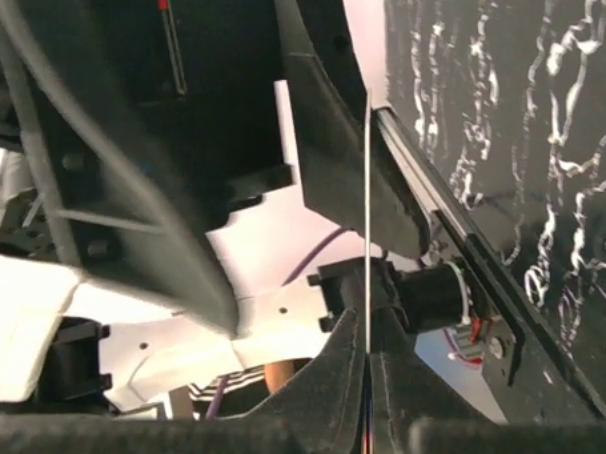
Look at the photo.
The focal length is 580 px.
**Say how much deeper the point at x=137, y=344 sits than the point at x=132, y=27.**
Looks like 31.5 cm.

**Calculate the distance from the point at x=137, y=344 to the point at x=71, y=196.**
roughly 33.9 cm

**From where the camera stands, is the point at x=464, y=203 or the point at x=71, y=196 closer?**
It's the point at x=71, y=196.

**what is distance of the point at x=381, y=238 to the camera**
About 18.8 cm.

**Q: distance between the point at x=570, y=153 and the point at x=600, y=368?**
I get 13.9 cm.

